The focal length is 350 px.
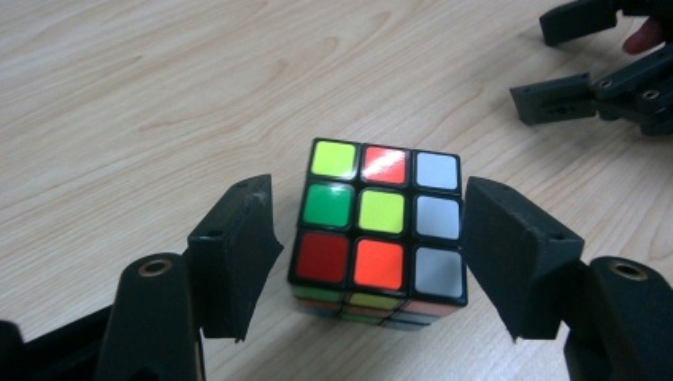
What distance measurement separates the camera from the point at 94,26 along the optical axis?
0.239 metres

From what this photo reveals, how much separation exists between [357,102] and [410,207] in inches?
4.51

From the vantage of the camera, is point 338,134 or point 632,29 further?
point 632,29

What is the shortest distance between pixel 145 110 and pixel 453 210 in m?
0.186

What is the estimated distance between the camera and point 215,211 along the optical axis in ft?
0.265

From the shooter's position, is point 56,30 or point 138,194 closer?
point 138,194

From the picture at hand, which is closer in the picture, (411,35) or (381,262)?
(381,262)

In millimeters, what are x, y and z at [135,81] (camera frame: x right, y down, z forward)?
(-127, -69, 216)

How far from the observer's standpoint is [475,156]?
198 millimetres

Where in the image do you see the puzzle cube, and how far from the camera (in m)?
(376, 227), 0.113 m

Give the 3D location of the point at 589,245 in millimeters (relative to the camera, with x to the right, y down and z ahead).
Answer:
(129, 28, 174)

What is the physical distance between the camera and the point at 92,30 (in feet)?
0.776

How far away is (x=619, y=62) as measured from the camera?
0.790ft

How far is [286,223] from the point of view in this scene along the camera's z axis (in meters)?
0.174

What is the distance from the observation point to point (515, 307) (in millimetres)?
77

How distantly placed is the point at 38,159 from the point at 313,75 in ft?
0.533

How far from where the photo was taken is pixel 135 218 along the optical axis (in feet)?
0.564

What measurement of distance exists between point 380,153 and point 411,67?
12.9cm
